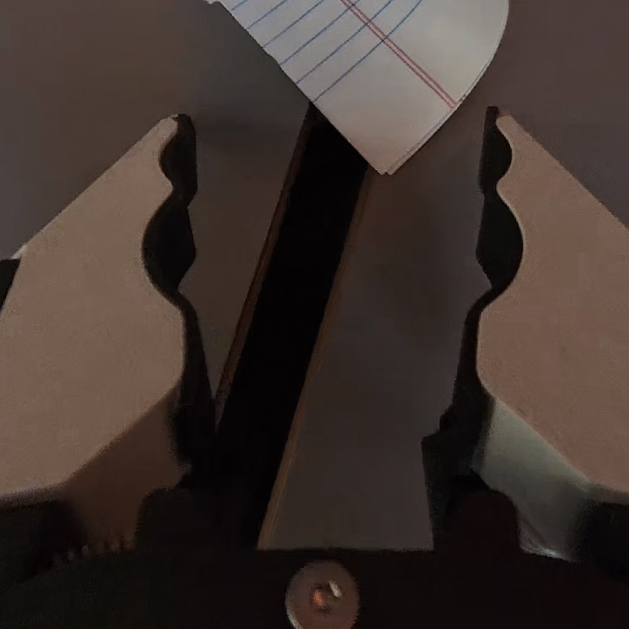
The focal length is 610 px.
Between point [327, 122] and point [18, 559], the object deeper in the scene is point [327, 122].
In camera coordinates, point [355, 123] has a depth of 15.0 centimetres.
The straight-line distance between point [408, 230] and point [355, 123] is 3.0 centimetres.
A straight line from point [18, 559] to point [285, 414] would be 9.2 centimetres long.
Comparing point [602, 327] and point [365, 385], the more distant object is point [365, 385].
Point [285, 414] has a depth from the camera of 15.5 centimetres.
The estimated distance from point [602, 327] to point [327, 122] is 9.5 centimetres.
